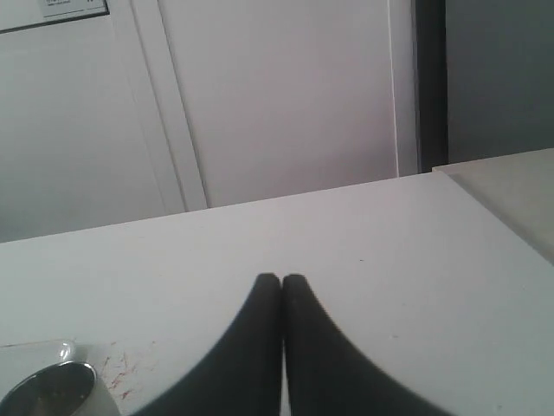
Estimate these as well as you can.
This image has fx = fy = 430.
The depth of pixel 236,308 is 8.8 cm.
The depth of pixel 429,310 is 42.9 cm.
Between pixel 15,280 and pixel 298,175, the one lying at greater depth is pixel 298,175.
Pixel 240,261 is at a depth of 56.9 cm.
